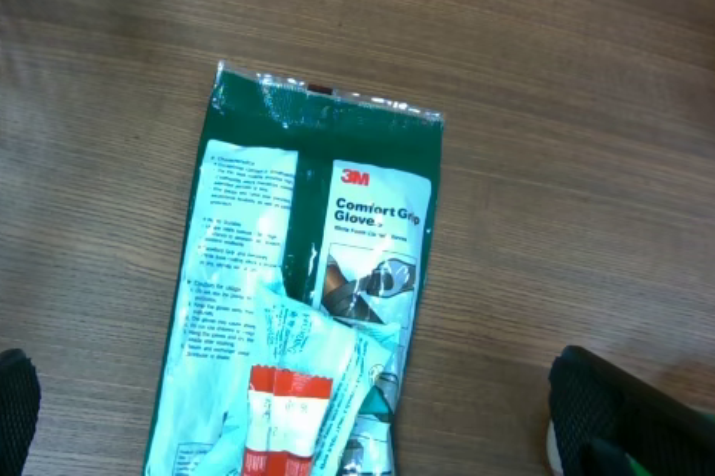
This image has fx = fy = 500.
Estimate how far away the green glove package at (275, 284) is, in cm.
26.6
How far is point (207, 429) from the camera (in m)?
0.24
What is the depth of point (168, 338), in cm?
25.6
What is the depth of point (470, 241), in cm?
29.5
